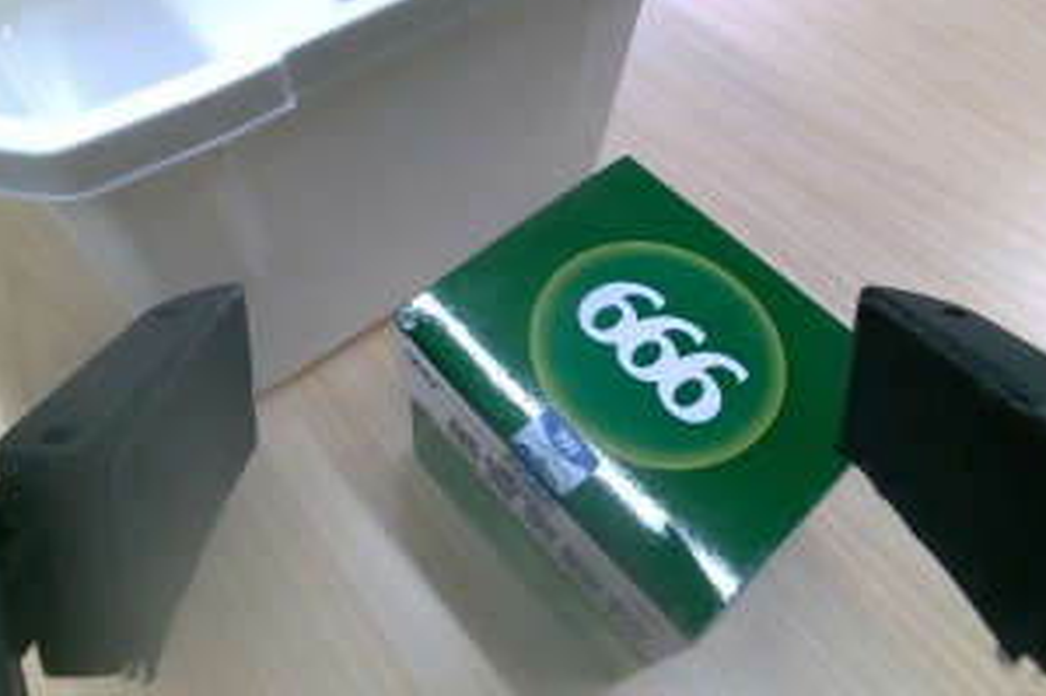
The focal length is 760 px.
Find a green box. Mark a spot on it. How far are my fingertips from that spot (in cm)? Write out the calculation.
Where the fingertips would meet: pixel (541, 320), depth ≈ 11.2 cm
Green box: pixel (627, 365), depth ≈ 15.7 cm
Forward = object depth − fingertip depth = 15.7 − 11.2 = 4.5 cm
Right of the fingertips ≈ 2.1 cm
Down from the fingertips ≈ 1.2 cm
Distance = √(forward² + right² + down²) = √(4.5² + 2.1² + 1.2²) = 5.1 cm
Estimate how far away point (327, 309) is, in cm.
21.8
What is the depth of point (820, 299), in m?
0.263
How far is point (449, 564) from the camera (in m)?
0.211
